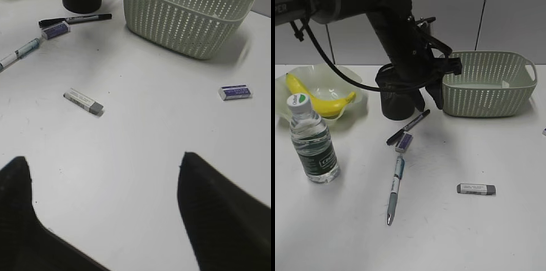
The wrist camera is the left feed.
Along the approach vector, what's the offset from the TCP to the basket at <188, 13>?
14.4 inches
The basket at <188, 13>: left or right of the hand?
Right
